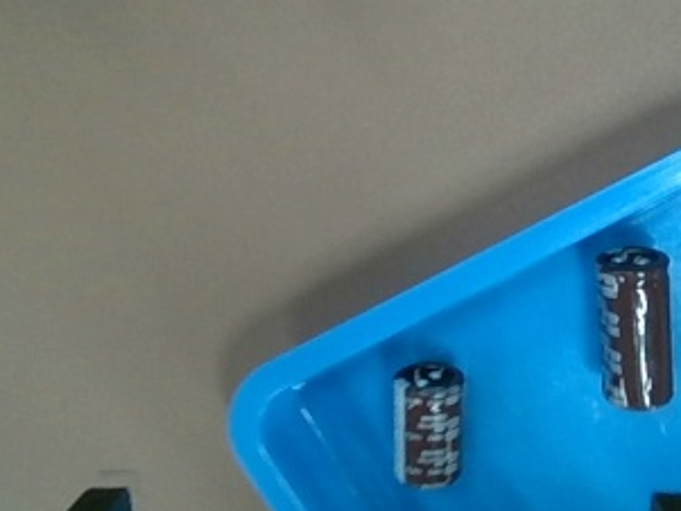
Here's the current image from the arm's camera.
depth reading for the spot at pixel x=335, y=290 = 387 millimetres.
camera range to the spot at pixel x=519, y=342 = 377 millimetres.
the spot at pixel x=69, y=19 distance from lens = 369 millimetres.
the spot at pixel x=406, y=378 camera range = 373 millimetres.
proximity winner the spot at pixel x=494, y=279 vs the spot at pixel x=338, y=491 = The spot at pixel x=494, y=279.
depth reading for the spot at pixel x=91, y=231 = 399 millimetres.
